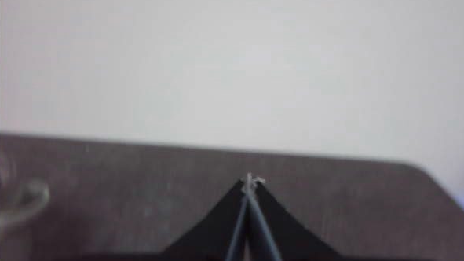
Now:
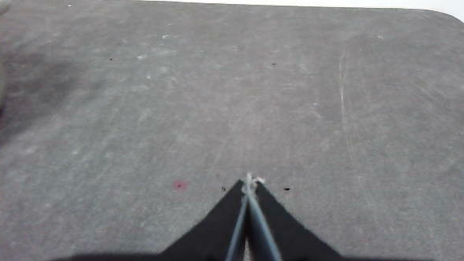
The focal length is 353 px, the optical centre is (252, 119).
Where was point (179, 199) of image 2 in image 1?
out of view
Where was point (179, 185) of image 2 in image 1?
out of view
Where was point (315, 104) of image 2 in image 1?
out of view
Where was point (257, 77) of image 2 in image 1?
hidden
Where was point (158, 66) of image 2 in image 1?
[165, 225]
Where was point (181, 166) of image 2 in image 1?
out of view
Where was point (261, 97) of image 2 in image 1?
out of view
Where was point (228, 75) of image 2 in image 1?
hidden
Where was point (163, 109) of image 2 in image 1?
out of view
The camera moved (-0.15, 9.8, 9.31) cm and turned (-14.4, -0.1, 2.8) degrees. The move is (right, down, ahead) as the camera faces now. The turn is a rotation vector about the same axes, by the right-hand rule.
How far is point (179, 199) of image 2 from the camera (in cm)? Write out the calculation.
Match in image 1: out of view, so can't triangulate
Depth by eye: about 27.8 cm
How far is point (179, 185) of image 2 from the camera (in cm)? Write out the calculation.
Match in image 1: out of view, so can't triangulate
Depth by eye: about 29.0 cm
